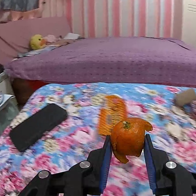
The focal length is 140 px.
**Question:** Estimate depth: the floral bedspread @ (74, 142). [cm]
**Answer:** The floral bedspread @ (74, 142) sits about 26.0 cm away.

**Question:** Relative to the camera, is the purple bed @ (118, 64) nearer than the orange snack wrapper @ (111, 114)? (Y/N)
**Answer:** N

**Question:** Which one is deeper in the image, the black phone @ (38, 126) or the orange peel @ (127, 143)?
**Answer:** That's the black phone.

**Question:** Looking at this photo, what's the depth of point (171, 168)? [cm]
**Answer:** Approximately 6.0 cm.

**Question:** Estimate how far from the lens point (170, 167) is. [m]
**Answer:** Roughly 0.061 m.

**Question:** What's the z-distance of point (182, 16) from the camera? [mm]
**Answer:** Estimated at 1625 mm.

